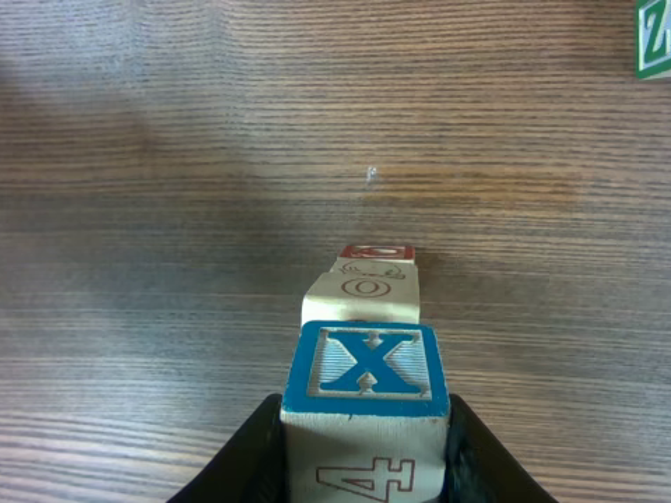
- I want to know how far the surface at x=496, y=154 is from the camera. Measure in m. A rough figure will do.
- 0.19 m.
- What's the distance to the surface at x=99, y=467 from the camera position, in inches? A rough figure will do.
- The camera is 10 in from the surface at x=99, y=467.
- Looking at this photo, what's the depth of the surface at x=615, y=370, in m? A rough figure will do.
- The camera is 0.20 m from the surface at x=615, y=370.
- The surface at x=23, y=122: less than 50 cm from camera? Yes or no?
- yes
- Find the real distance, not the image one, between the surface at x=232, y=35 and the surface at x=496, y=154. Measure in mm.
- Roughly 124 mm.
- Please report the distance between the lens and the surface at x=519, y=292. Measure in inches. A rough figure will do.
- I'd estimate 8 in.
